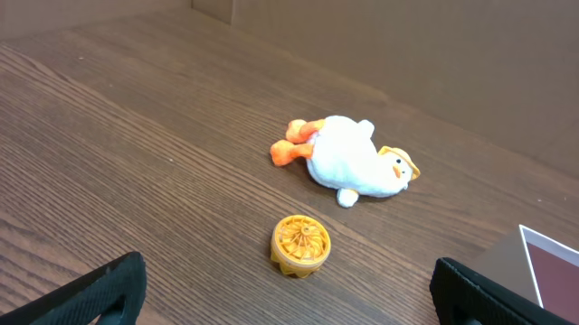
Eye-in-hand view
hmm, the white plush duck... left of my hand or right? right
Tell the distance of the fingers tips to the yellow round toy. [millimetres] 158
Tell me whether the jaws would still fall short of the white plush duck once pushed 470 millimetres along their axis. no
